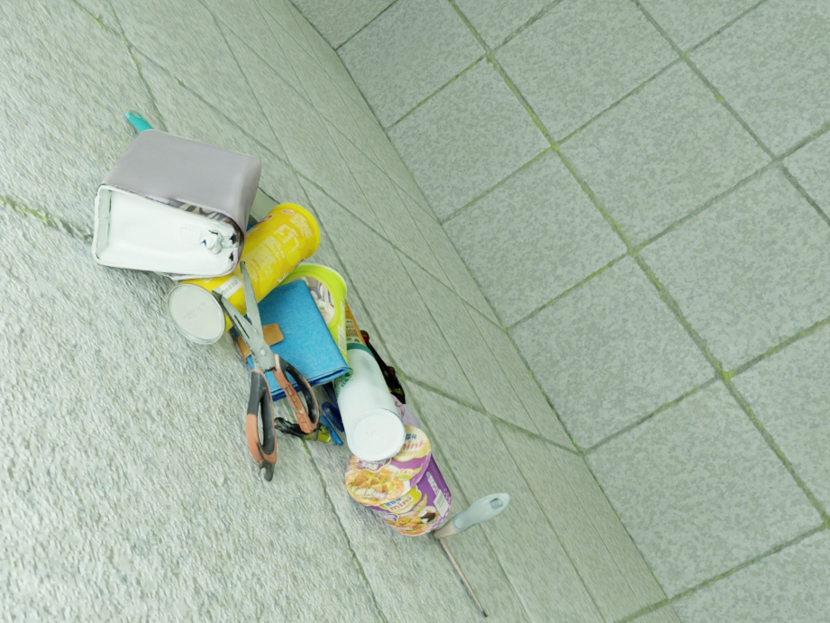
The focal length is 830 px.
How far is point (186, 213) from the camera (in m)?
0.804
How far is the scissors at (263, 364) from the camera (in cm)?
83.9
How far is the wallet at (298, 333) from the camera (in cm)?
94.6
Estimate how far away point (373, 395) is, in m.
0.988
